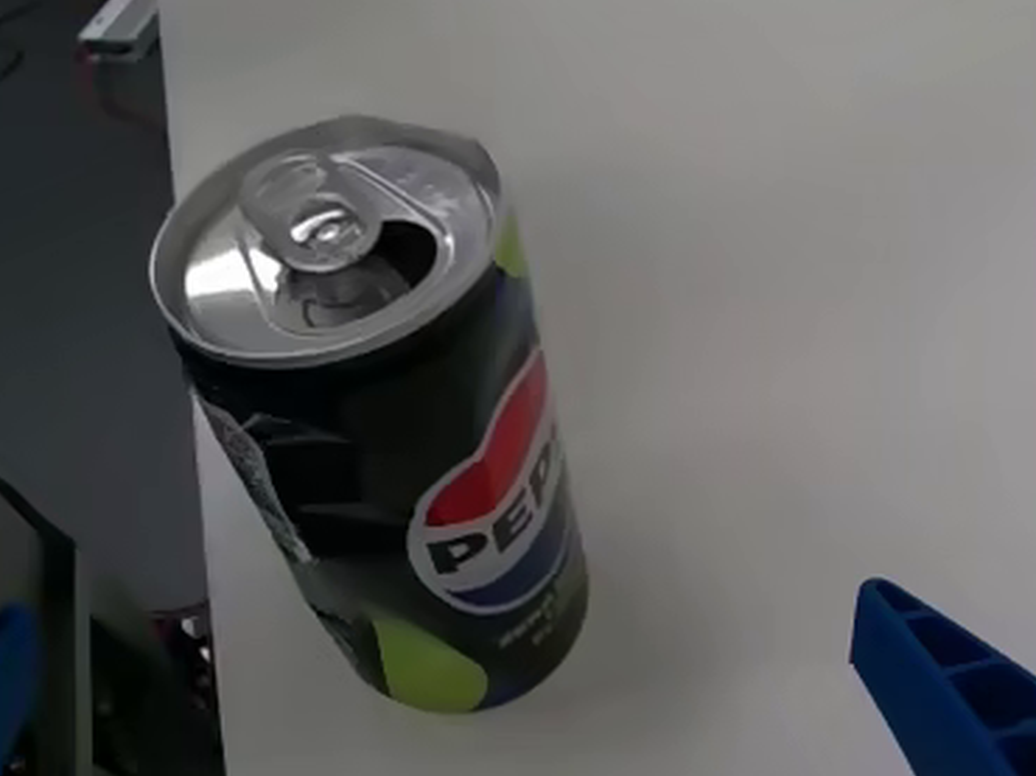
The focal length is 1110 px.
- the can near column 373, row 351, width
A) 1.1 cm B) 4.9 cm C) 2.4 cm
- B
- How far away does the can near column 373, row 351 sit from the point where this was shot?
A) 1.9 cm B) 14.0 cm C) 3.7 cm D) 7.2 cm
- B
